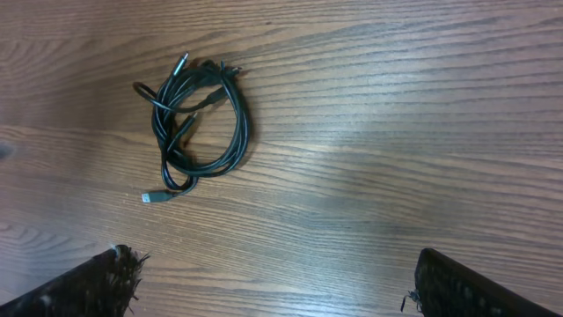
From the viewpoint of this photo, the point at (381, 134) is 280 millimetres away.
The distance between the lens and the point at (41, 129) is 419 millimetres.
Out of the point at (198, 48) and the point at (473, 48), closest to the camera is the point at (473, 48).
